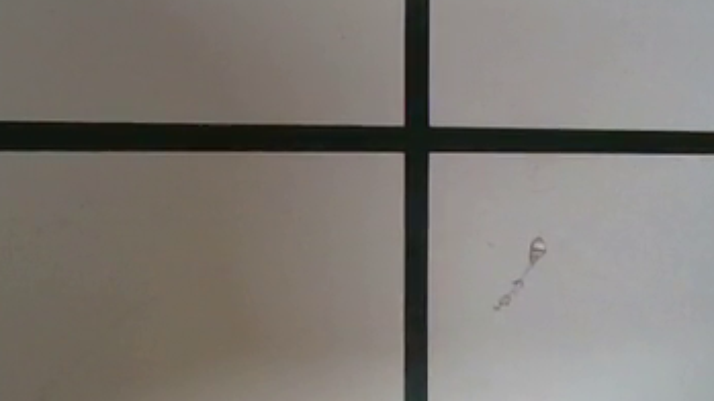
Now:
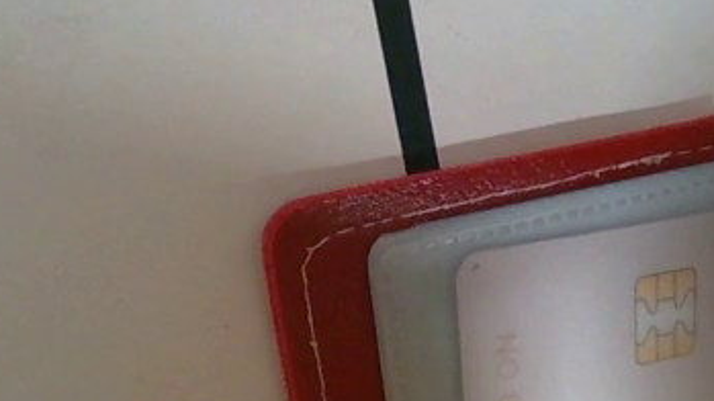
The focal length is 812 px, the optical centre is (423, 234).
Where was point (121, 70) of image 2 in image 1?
out of view
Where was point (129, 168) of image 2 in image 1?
out of view
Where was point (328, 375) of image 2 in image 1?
out of view
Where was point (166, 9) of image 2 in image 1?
out of view
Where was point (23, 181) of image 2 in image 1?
out of view
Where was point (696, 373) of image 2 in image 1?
out of view
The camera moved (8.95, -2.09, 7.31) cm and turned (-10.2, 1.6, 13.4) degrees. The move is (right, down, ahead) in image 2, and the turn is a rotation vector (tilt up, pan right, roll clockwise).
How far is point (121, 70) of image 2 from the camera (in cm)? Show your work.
Same point in image 1: out of view, so can't triangulate
Depth by eye ≈ 7.7 cm
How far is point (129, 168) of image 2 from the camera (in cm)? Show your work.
Same point in image 1: out of view, so can't triangulate
Depth by eye ≈ 7.8 cm
